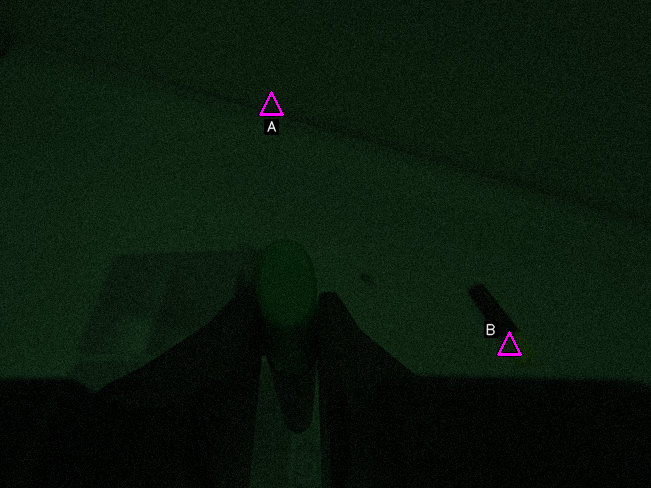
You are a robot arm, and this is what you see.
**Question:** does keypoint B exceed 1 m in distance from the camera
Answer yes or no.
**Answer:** no

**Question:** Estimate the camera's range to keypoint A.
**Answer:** 0.680 m

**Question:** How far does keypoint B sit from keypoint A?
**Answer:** 0.446 m

